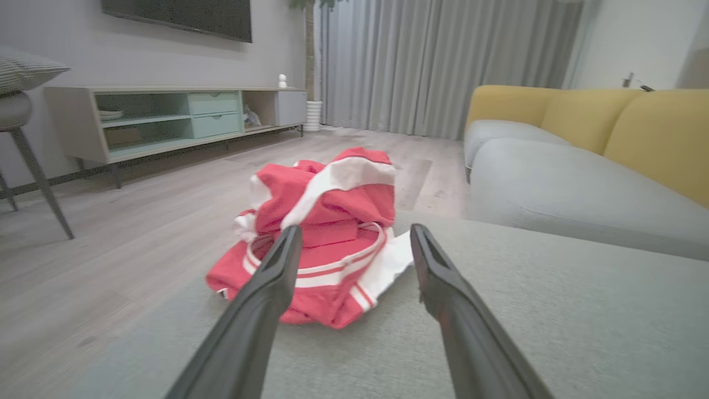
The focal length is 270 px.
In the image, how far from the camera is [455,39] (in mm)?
3068

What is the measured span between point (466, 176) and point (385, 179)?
179.6cm

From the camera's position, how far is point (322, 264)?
9.49 inches

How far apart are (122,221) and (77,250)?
0.22 m

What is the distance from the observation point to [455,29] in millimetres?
3035

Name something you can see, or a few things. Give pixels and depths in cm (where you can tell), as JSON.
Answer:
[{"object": "low TV cabinet", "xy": [165, 116], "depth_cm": 164.5}, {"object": "stool", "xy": [10, 111]}]

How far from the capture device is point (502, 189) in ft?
2.49

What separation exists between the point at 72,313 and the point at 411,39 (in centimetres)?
374.2

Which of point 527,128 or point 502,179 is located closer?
point 502,179

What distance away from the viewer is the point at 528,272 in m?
0.30

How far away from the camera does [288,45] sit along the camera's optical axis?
2.94m

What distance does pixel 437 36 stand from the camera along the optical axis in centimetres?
312.0

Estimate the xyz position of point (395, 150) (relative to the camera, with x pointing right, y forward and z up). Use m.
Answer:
(0.388, 2.627, 0.598)

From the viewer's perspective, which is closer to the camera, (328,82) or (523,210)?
(523,210)

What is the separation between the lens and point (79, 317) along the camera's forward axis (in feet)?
2.14

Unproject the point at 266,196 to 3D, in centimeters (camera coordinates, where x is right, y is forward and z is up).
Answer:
(-8.9, 27.2, 1.6)

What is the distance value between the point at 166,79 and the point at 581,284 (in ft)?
7.83

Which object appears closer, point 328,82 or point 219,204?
point 219,204
